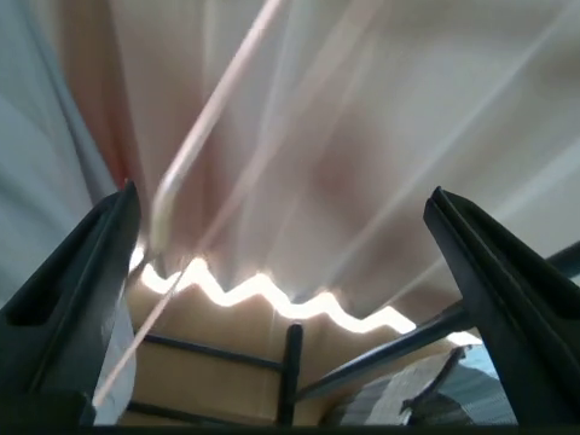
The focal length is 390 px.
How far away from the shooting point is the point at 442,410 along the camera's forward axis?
2.755ft

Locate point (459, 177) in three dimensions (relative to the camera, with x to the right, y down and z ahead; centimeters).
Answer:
(25.4, -6.1, 61.5)

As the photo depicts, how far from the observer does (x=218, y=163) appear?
0.567 metres

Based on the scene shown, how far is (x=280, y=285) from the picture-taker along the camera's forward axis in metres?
1.009

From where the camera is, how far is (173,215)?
28.10 inches

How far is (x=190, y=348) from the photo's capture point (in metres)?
0.921

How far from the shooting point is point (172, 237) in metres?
0.801

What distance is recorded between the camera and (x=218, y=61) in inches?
16.32

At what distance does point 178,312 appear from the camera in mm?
948

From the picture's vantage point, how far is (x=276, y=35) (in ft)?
1.246
